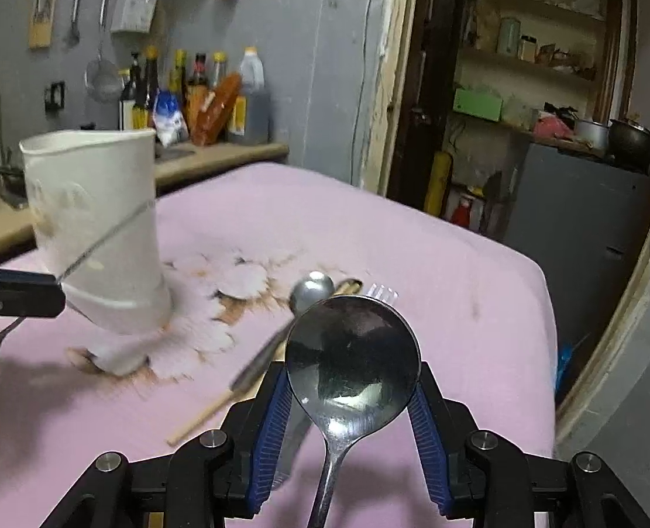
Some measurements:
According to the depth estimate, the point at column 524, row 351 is 9.5 inches from the camera.
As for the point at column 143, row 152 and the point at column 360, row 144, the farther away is the point at column 360, row 144.
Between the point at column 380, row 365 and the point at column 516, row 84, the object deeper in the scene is the point at column 516, row 84.
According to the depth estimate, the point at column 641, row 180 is 30.5 inches from the camera.
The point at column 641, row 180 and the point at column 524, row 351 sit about 41.0 inches from each other.
